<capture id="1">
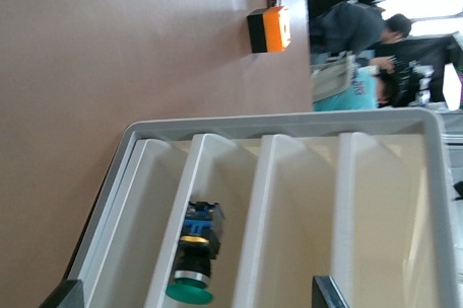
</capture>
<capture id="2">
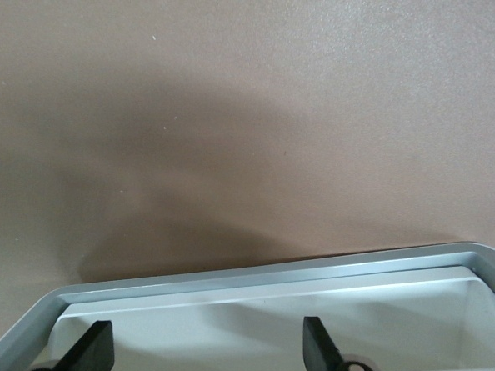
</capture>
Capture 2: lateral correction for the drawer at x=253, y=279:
right
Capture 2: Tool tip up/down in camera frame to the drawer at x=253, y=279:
up
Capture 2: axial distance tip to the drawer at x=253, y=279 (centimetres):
3.5
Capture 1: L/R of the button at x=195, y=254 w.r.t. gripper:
left
